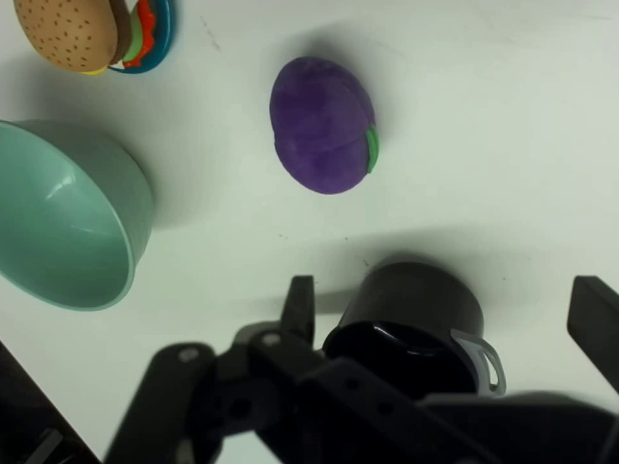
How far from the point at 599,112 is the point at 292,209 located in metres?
0.23

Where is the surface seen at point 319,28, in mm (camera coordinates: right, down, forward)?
(7, -133, 311)

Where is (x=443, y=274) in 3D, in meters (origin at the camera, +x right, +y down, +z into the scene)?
(0.107, 0.034, 0.370)

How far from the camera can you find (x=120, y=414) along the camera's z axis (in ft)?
2.27

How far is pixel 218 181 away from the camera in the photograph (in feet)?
1.34

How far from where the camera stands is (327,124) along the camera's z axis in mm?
276

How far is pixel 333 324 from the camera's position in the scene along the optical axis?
0.46 metres

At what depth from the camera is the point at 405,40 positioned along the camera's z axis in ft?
0.97

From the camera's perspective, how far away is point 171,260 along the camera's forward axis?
0.48m

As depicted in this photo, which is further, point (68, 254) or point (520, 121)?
point (68, 254)

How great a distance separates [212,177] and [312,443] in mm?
331

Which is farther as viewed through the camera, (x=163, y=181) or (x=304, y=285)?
(x=163, y=181)

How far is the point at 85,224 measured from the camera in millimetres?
455

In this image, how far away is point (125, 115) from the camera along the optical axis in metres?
0.40

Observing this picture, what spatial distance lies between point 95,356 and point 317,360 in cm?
60.1

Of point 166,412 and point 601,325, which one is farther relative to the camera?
point 601,325

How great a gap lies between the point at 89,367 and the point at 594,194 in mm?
620
